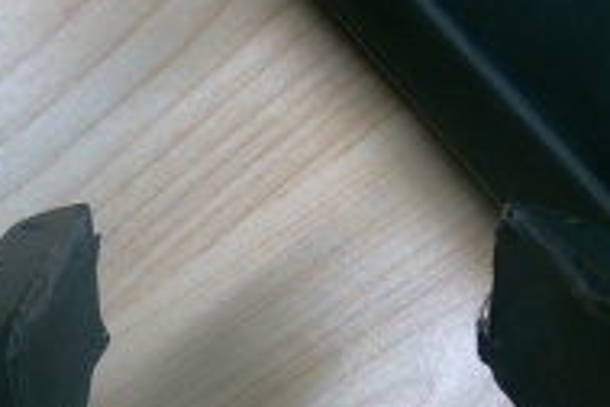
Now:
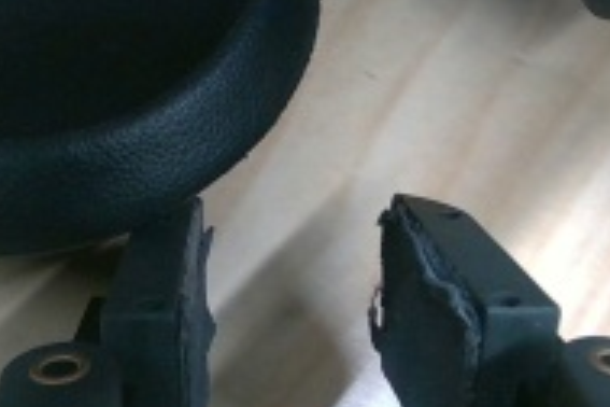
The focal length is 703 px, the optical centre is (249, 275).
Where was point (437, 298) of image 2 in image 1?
on the gripper
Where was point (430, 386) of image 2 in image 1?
on the gripper
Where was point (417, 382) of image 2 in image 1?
on the gripper
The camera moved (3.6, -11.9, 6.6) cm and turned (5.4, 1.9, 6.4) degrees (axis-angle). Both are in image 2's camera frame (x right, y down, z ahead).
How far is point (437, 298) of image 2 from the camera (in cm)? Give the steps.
Same point in image 1: it moves with the camera, so can't triangulate
Depth by eye ≈ 7.8 cm
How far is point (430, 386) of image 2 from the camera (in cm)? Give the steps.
Same point in image 1: it moves with the camera, so can't triangulate
Depth by eye ≈ 8.2 cm
